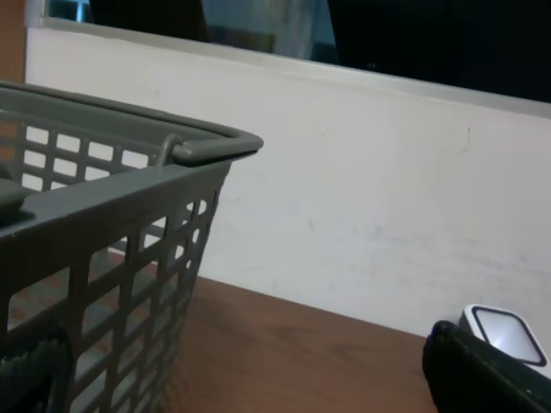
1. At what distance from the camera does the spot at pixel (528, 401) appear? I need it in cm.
approx. 6.6 centimetres
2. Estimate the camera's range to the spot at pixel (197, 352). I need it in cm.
approx. 47.9 centimetres
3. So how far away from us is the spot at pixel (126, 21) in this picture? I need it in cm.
approx. 63.6 centimetres
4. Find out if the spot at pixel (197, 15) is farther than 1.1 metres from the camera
nope
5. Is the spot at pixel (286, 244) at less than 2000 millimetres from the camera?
yep
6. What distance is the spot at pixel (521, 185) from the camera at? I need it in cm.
approx. 57.4 centimetres
